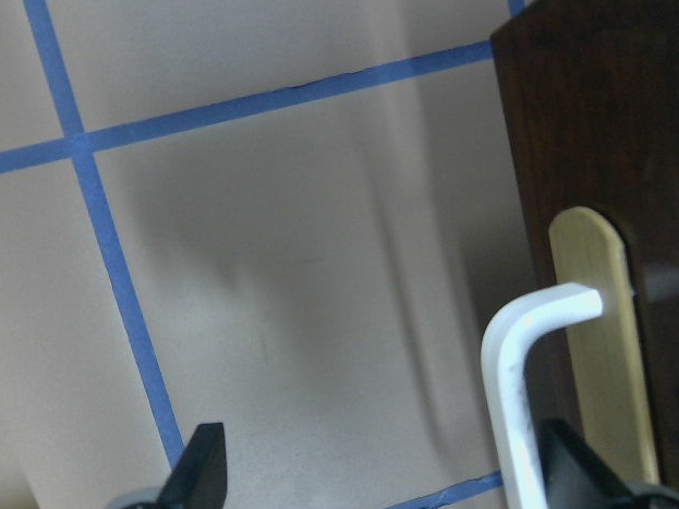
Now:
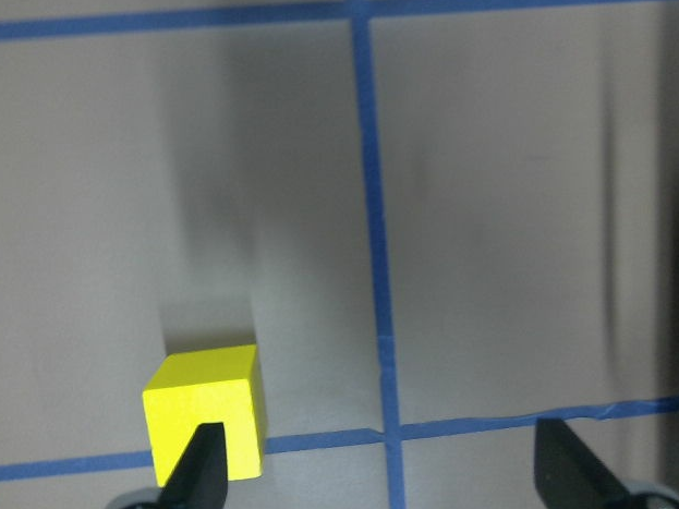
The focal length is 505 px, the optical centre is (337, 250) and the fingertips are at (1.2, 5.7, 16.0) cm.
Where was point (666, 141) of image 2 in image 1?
[445, 217]
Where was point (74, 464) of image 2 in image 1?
out of view
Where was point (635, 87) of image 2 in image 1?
[398, 170]
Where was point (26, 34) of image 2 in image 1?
out of view
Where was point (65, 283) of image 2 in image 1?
out of view
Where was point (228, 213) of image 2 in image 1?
out of view
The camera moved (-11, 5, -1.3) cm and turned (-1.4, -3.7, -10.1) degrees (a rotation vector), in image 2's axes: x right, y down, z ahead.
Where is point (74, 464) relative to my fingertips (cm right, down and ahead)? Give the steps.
In image 1: out of view, so can't triangulate
Estimated depth ~ 28.8 cm
Right of the camera = (x - centre x) * depth / focal length = (74 - 337) * 28.8 / 505 = -15.0 cm
Down from the camera = (y - centre y) * depth / focal length = (464 - 250) * 28.8 / 505 = 12.2 cm
Offset = (right, down, depth) - fingertips = (-15.0, 12.2, 28.8) - (1.2, 5.7, 16.0) = (-16.2, 6.5, 12.8) cm
If I closed now, would that point be between the fingertips? no
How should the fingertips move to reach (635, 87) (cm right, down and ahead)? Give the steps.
In image 1: (398, 170)
Lens distortion: small
Without the rotation = (398, 170) rotated by (1.4, 3.7, 10.1) degrees = (446, 171)
Parallax in x = 446 - 635 = -189 px
Pixels from centre = 446 - 337 = 109 px
Depth = (focal length * move right - pixels from centre * move ahead) / parallax = (505 * (-11) - 109 * (-1.3)) / (-189) = (-5555 - (-141.7)) / (-189) = -5413.3 / (-189) = 28.6 cm
Right of the camera = (x - centre x) * depth / focal length = (635 - 337) * 28.6 / 505 = 16.9 cm
Down from the camera = (y - centre y) * depth / focal length = (87 - 250) * 28.6 / 505 = -9.2 cm
Offset = (right, down, depth) - fingertips = (16.9, -9.2, 28.6) - (1.2, 5.7, 16.0) = (15.7, -14.9, 12.6) cm
If I closed now, would that point be between the fingertips? no
